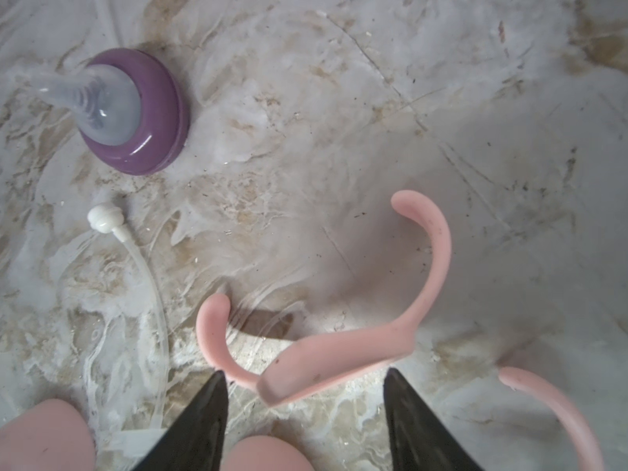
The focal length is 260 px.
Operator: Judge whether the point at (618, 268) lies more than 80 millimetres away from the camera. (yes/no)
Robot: yes
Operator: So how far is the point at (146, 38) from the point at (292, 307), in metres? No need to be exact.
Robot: 0.19
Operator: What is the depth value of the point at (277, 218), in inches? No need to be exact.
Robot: 6
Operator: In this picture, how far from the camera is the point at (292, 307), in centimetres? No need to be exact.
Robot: 15
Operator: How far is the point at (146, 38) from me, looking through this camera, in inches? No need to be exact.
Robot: 7
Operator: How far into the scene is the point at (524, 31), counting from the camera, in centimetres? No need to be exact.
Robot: 13
